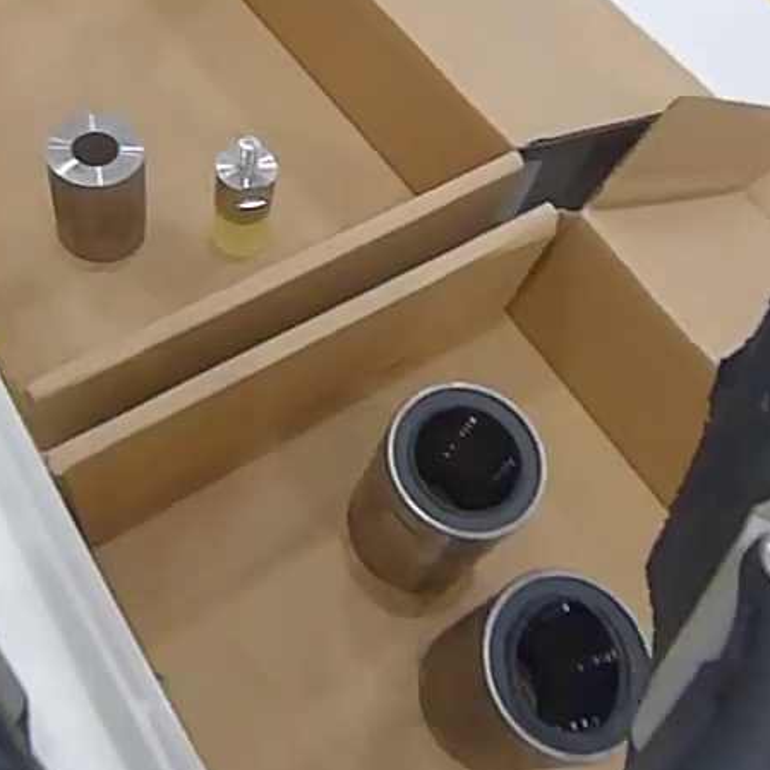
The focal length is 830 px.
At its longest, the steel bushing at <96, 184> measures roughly 60 mm.
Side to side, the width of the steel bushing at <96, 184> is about 35 mm.
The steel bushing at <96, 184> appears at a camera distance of 314 mm.
